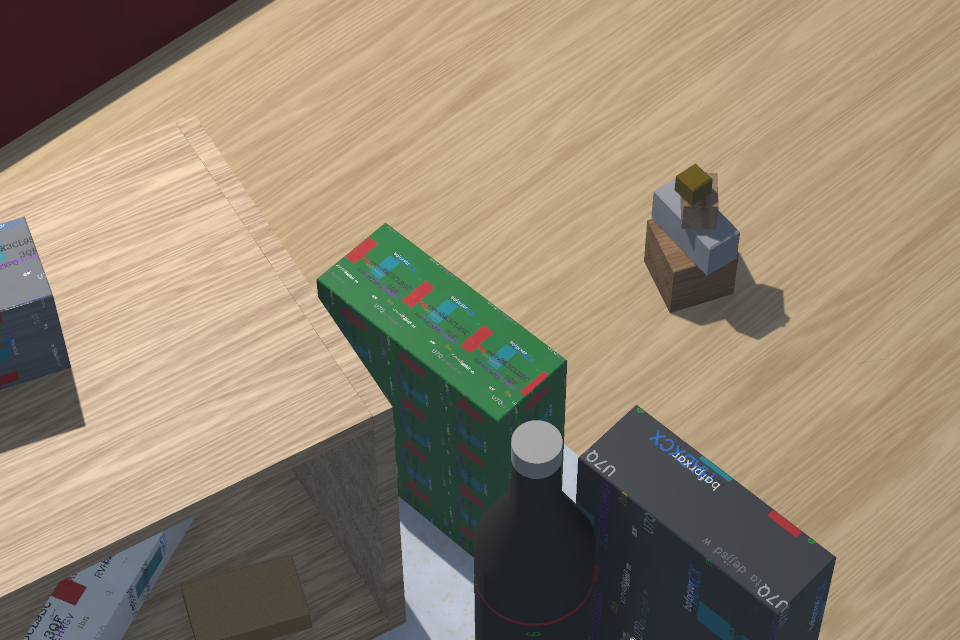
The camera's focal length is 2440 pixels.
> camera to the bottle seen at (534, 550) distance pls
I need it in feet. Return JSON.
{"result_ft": 4.8}
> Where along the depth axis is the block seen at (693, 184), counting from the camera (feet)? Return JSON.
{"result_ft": 5.7}
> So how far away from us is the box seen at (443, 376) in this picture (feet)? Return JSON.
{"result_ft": 5.2}
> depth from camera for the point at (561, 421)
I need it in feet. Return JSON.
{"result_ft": 5.4}
